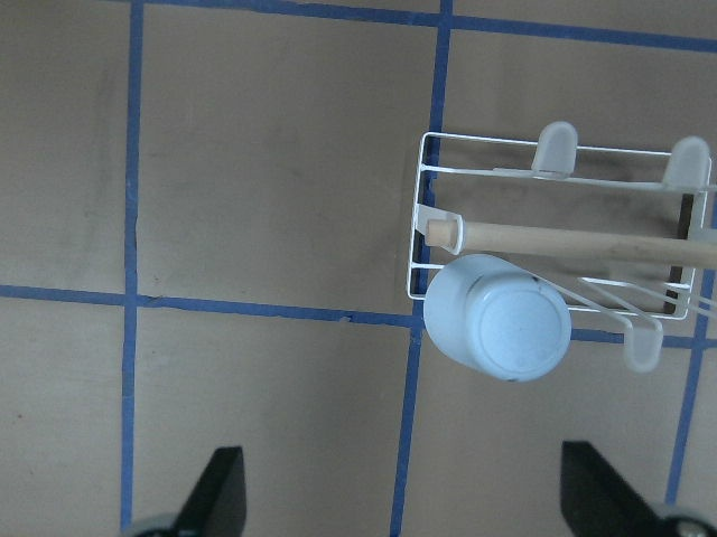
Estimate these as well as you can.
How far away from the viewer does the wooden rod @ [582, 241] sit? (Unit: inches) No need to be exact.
10 in
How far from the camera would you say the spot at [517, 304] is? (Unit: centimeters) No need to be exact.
27 cm
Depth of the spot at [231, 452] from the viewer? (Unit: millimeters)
142 mm
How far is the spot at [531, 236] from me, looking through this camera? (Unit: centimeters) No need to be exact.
25 cm
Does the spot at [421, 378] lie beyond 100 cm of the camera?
nope
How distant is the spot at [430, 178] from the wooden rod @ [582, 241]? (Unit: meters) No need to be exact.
0.18 m
